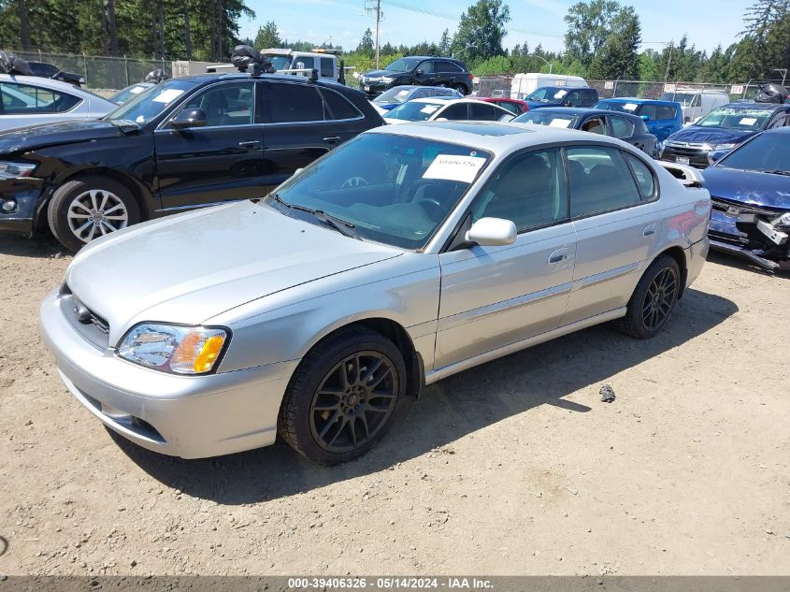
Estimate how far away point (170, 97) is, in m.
6.363
